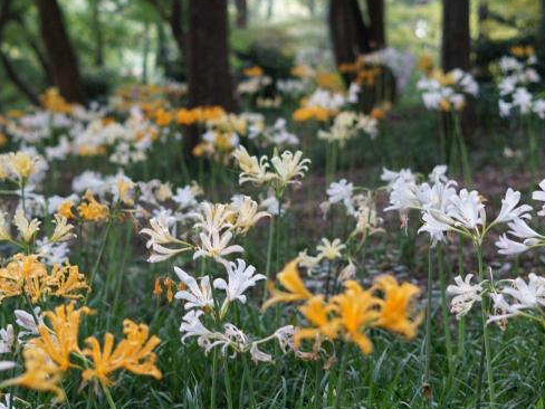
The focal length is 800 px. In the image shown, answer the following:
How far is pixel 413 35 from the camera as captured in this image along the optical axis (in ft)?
61.2

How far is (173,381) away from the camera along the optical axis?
2965 mm

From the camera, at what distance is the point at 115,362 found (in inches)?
55.6

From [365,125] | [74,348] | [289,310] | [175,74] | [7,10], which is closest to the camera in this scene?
[74,348]

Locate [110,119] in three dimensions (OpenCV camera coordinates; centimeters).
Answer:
(-159, -84, 776)

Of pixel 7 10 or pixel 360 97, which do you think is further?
pixel 360 97

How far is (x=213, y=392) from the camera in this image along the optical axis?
2.06m

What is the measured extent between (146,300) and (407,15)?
15.6m

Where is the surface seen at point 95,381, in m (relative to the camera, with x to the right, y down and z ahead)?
(-0.34, 0.34, 1.51)

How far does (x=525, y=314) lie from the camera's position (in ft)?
5.56

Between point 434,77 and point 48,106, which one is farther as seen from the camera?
point 48,106

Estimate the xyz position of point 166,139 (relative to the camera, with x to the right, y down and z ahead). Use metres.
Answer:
(-0.94, -0.58, 7.06)

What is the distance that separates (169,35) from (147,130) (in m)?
18.6

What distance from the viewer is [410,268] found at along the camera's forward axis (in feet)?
16.7

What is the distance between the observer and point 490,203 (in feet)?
19.5

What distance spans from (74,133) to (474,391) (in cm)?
542

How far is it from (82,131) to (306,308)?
633 centimetres

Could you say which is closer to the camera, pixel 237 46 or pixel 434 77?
pixel 434 77

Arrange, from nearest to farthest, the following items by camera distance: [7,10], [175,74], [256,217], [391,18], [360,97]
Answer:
[256,217]
[7,10]
[360,97]
[175,74]
[391,18]

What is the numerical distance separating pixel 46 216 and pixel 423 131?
5.97 m

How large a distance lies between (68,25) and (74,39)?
108cm

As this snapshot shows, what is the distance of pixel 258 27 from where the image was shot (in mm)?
17847

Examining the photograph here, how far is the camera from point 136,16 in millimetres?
13834
